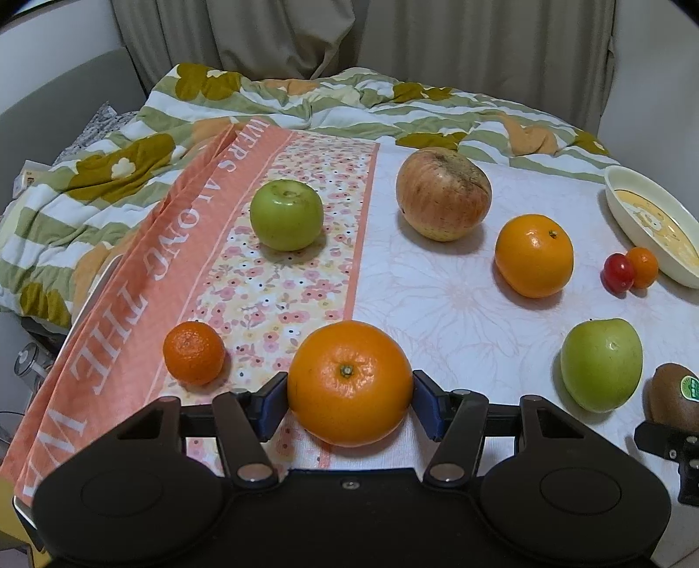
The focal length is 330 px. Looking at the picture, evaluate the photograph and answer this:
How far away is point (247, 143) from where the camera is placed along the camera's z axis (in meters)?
0.345

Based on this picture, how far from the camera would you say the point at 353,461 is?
0.486 ft

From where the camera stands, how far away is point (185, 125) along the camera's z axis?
29.04 inches

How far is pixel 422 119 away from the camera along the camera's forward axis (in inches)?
30.98

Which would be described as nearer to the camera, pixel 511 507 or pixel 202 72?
pixel 511 507

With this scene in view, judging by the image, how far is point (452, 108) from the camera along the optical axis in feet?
2.880

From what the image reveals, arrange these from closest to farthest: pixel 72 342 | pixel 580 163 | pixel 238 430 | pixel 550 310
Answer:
pixel 238 430 → pixel 72 342 → pixel 550 310 → pixel 580 163

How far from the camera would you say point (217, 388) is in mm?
172

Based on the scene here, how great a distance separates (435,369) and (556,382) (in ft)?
0.261

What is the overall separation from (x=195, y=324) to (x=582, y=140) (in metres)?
1.220

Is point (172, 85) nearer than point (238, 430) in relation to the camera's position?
No

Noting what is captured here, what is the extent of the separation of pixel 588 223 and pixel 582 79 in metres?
1.355

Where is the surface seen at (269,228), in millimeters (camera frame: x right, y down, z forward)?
(-53, -51, 208)

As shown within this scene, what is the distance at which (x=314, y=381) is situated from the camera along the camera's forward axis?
0.133m

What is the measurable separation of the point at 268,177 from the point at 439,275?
0.646 feet

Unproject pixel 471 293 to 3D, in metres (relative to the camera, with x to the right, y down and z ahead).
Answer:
(0.081, -0.007, 0.208)

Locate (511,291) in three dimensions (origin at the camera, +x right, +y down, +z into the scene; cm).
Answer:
(11.3, -1.0, 20.9)

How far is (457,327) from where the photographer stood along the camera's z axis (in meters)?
0.193

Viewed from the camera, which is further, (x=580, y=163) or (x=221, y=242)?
(x=580, y=163)

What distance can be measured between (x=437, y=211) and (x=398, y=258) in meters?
0.044

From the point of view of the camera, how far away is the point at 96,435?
13.8cm

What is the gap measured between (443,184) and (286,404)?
160mm

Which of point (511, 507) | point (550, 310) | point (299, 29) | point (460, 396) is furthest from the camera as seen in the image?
point (299, 29)
